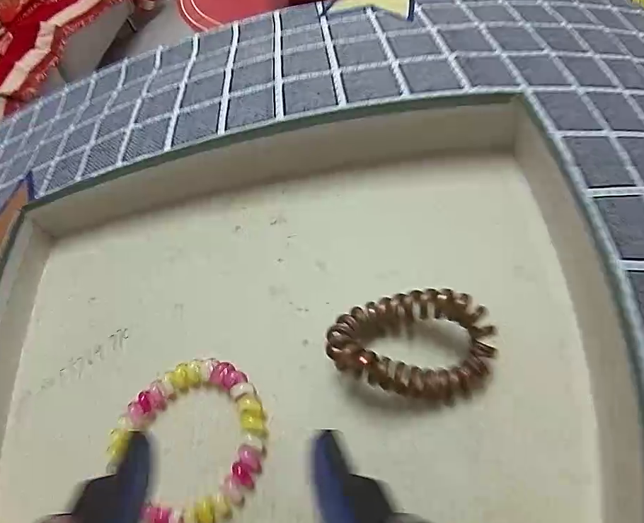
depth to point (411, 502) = 13 centimetres
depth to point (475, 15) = 29 centimetres
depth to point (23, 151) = 35 centimetres
